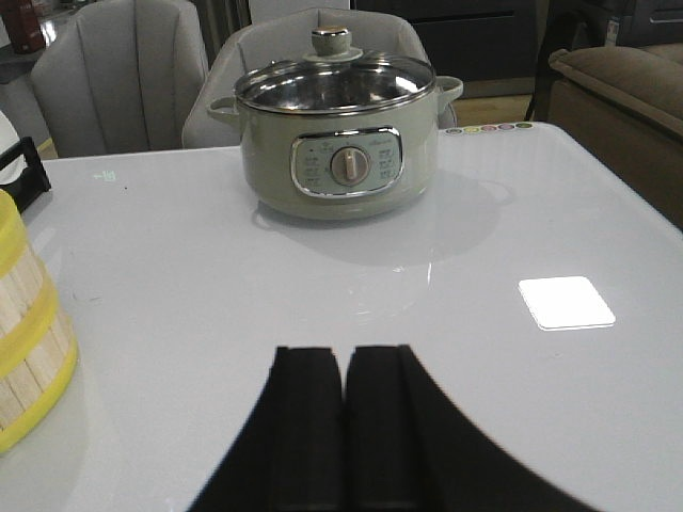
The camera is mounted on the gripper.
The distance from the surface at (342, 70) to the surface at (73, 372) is forty-two centimetres.
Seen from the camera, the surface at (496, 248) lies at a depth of fifty-six centimetres.
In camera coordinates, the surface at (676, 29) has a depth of one hundred sixty centimetres.
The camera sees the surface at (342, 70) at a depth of sixty-one centimetres.
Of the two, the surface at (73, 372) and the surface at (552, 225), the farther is the surface at (552, 225).
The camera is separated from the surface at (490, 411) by thirty-seven centimetres.
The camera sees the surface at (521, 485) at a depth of seven centimetres.
